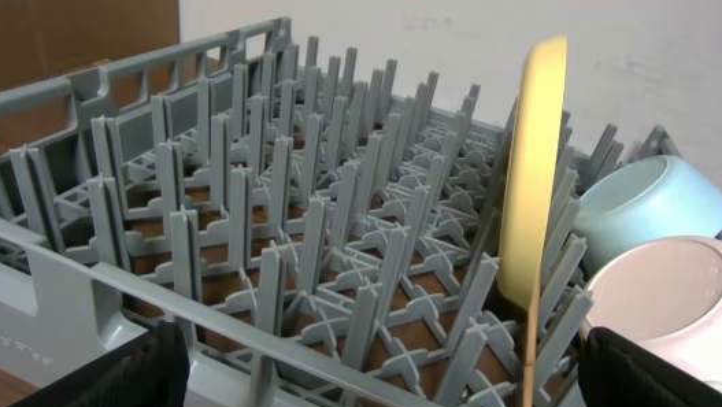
What's the depth of the spot at pixel (444,163) in this frame?
[a] 44 cm [b] 29 cm [c] 20 cm
[a] 44 cm
The spot at pixel (355,2) farther than the spot at pixel (76,309) by?
[a] 131 cm [b] 58 cm [c] 87 cm [d] 38 cm
[d] 38 cm
Okay, the spot at pixel (541,215) versus the spot at pixel (262,48): which one's closer to the camera?
[a] the spot at pixel (541,215) [b] the spot at pixel (262,48)
[a] the spot at pixel (541,215)
